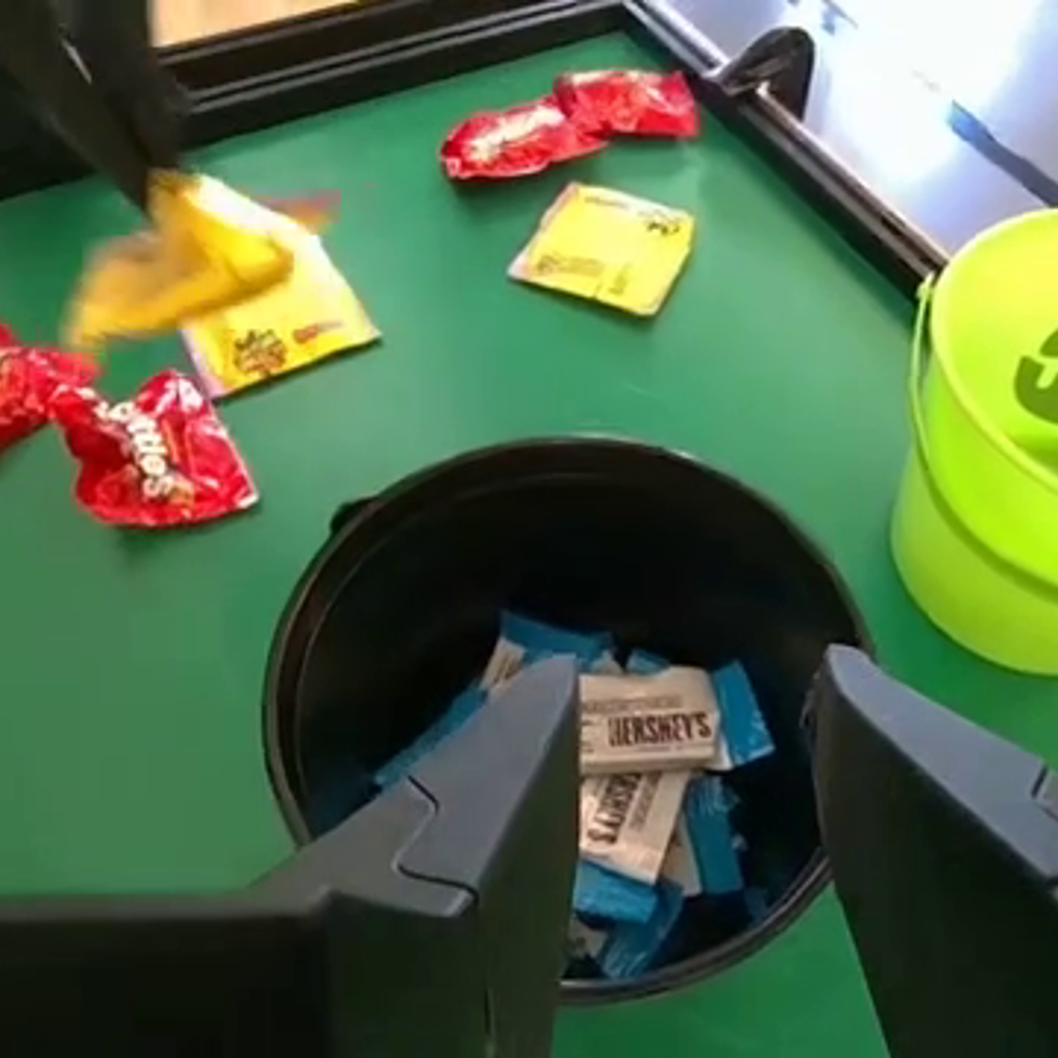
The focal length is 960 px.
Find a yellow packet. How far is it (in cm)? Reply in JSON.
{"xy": [609, 248], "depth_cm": 48.0}
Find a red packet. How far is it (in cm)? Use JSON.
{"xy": [166, 474], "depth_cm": 37.8}
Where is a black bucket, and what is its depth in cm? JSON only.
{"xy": [583, 530], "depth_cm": 29.5}
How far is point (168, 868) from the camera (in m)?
0.31
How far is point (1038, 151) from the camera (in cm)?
207.2
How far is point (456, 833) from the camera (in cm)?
6.4
